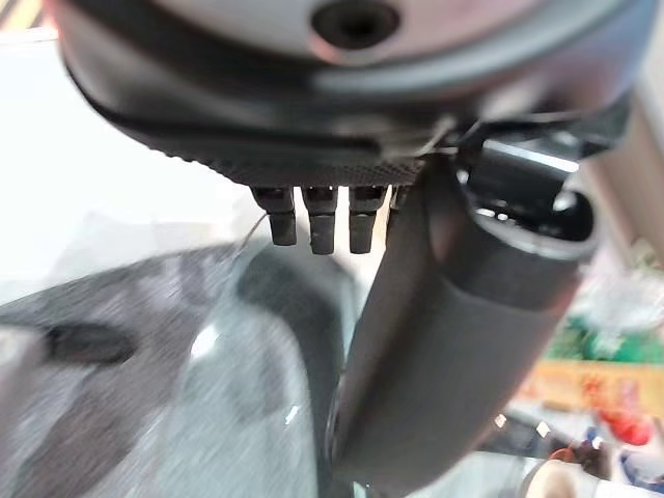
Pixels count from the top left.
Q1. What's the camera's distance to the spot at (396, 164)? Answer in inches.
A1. 2.8

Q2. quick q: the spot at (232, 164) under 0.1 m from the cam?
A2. yes

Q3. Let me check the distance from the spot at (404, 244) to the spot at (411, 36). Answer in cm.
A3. 3.9

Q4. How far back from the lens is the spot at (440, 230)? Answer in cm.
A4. 6.1

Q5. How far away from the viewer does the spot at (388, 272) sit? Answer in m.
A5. 0.079

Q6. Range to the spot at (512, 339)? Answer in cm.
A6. 6.4

